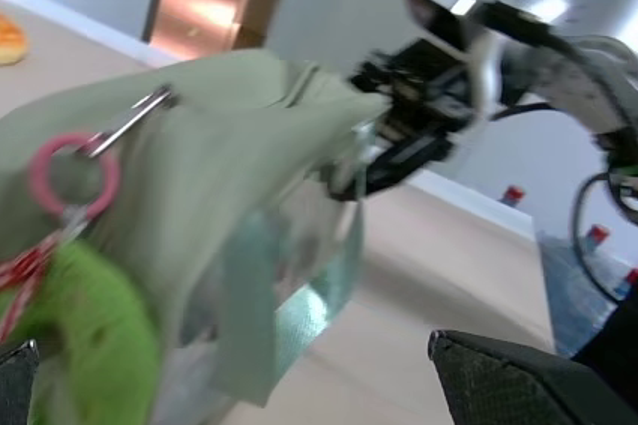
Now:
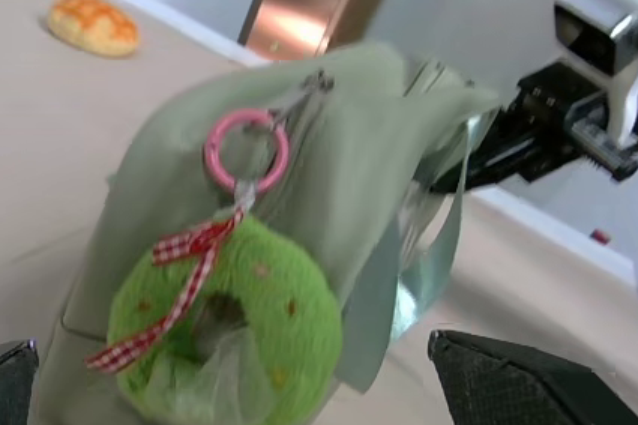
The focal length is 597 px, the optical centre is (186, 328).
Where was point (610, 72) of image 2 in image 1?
[461, 48]
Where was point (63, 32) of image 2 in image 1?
out of view
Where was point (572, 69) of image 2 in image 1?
[434, 46]
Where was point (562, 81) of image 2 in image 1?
[422, 59]
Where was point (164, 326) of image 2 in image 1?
hidden
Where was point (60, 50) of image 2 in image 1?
out of view
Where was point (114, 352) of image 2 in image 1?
out of view
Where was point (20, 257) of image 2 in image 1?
out of view
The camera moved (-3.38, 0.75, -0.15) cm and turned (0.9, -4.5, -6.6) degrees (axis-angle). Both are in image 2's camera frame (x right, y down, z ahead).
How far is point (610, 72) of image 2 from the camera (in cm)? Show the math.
Same point in image 1: (461, 48)
Lens distortion: too large to triangulate
Depth: about 30.1 cm
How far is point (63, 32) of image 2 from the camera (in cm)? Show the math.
Same point in image 1: out of view, so can't triangulate
Depth: about 58.9 cm
